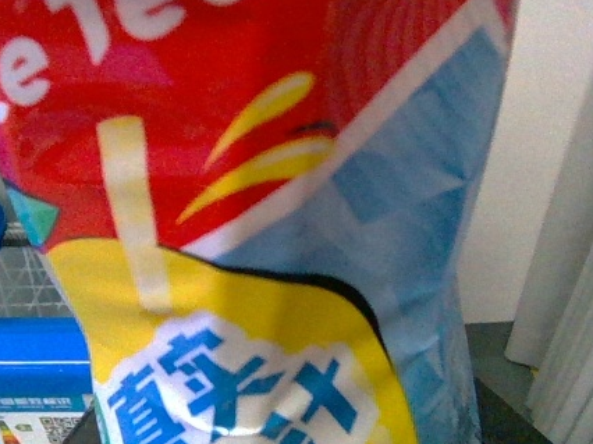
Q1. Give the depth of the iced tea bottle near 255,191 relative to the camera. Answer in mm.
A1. 57 mm

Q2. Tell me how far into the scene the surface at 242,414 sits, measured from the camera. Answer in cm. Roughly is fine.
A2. 6 cm

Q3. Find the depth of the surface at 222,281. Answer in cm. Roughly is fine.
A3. 6 cm

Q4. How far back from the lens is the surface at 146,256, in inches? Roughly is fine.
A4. 2 in

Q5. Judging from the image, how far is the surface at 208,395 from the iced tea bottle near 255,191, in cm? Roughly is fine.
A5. 2 cm

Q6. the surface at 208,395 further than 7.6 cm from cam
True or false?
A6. False

